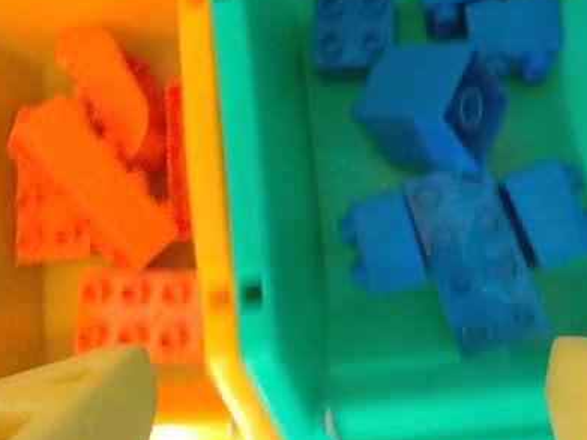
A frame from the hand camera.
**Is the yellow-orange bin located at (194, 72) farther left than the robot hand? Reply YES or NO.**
YES

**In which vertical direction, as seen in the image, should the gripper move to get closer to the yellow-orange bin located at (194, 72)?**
up

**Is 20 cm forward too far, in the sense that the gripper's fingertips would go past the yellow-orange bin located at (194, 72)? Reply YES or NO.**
YES

